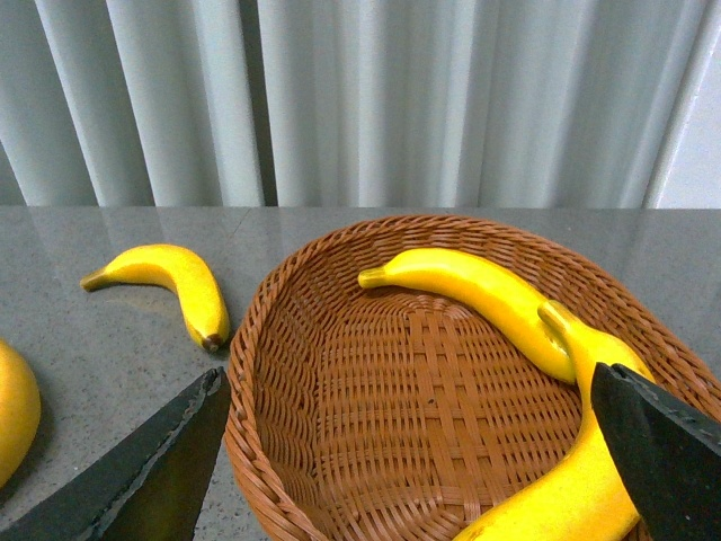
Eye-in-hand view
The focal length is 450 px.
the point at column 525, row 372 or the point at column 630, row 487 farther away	point at column 525, row 372
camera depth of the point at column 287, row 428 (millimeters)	245
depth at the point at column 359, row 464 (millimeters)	246
